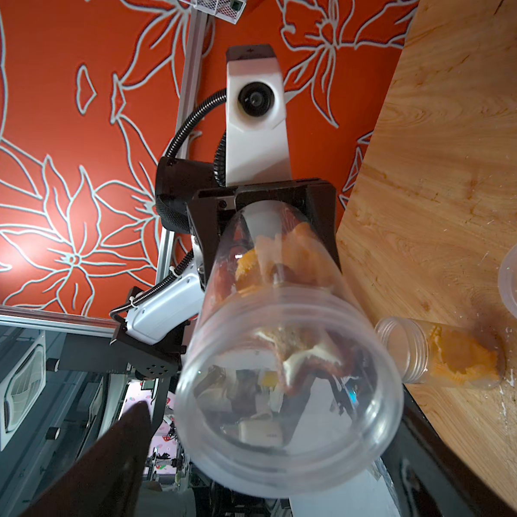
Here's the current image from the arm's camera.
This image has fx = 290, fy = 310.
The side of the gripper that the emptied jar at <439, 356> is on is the right.
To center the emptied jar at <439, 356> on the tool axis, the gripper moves 0.177 m to the right and 0.139 m down.
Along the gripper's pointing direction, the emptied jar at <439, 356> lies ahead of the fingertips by 0.165 m.
